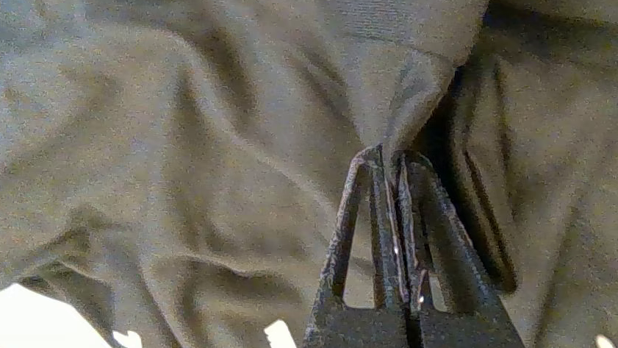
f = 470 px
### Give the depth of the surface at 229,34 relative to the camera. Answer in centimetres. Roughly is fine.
16 centimetres

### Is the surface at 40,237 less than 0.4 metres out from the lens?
yes

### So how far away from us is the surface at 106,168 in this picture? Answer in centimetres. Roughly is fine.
20 centimetres

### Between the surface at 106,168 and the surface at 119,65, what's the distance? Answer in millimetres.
46 millimetres

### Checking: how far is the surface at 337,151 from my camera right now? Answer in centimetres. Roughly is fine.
15 centimetres

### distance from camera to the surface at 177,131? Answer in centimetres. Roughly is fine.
18 centimetres

